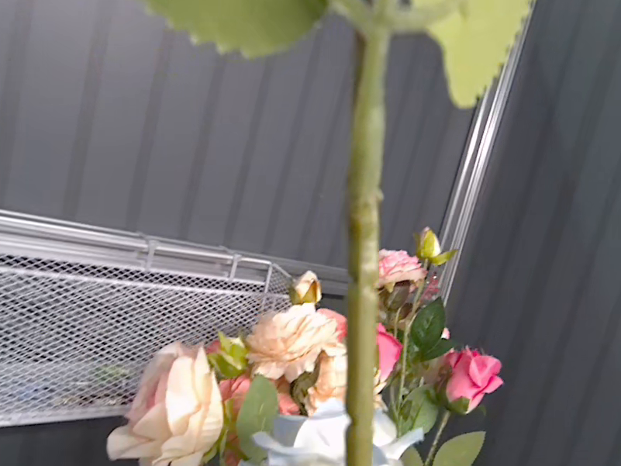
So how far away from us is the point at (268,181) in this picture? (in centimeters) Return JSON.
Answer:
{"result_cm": 62.6}
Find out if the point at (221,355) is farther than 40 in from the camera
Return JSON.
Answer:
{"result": false}
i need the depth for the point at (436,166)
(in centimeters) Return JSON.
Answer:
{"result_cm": 83.7}
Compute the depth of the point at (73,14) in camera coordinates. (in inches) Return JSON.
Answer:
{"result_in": 18.4}
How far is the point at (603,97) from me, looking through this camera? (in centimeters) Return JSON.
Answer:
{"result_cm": 74.7}
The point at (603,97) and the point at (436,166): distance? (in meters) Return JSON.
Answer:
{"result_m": 0.250}
